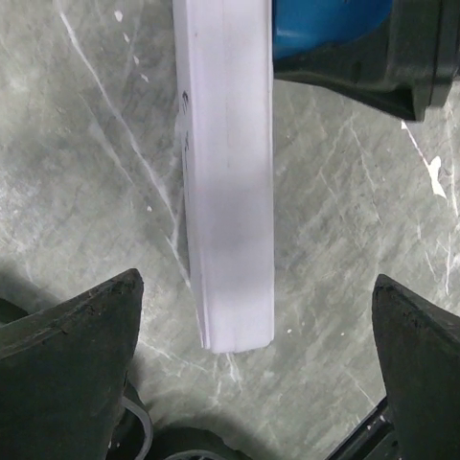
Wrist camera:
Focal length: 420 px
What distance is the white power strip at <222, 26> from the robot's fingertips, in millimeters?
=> About 88 millimeters.
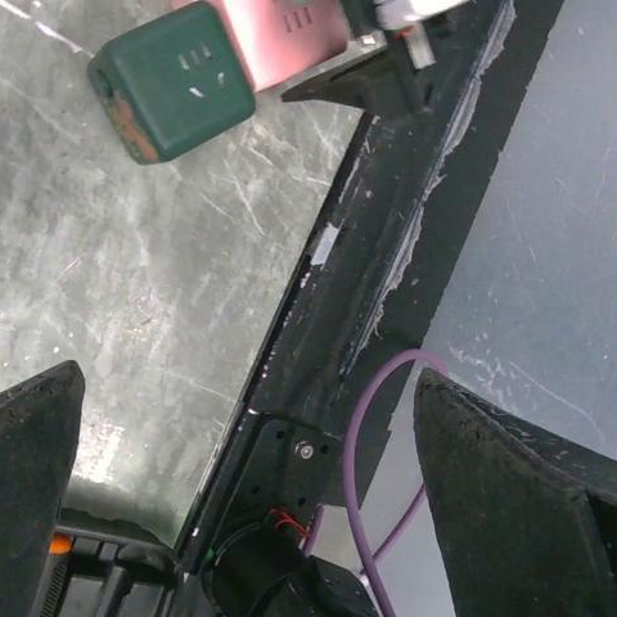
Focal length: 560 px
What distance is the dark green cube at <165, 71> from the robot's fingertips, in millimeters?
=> About 164 millimeters.
